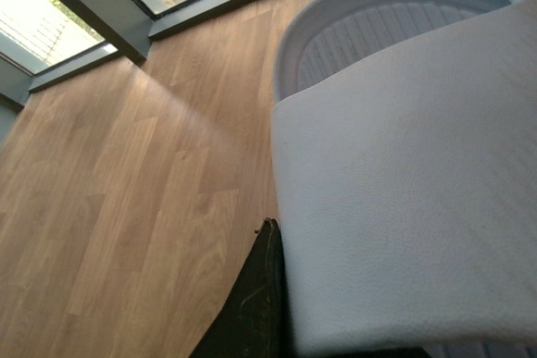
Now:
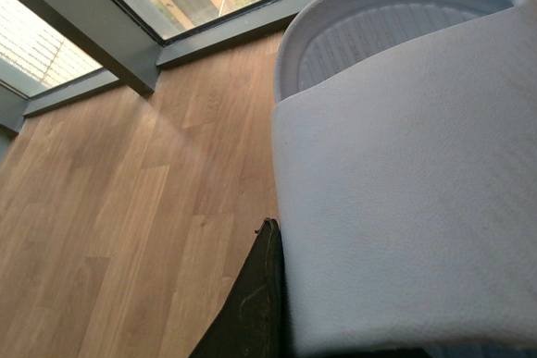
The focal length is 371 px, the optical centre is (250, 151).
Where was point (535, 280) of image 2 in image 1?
on the gripper
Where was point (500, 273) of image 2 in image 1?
on the gripper
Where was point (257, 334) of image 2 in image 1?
on the gripper
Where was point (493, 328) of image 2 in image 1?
on the gripper
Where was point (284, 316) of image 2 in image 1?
on the gripper
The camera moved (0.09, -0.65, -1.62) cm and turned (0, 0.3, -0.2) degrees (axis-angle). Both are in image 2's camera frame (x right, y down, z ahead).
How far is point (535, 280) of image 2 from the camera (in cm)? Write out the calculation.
In image 1: it moves with the camera, so can't triangulate
Depth by eye ≈ 5.8 cm
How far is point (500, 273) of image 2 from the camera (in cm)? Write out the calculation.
In image 1: it moves with the camera, so can't triangulate
Depth by eye ≈ 6.0 cm
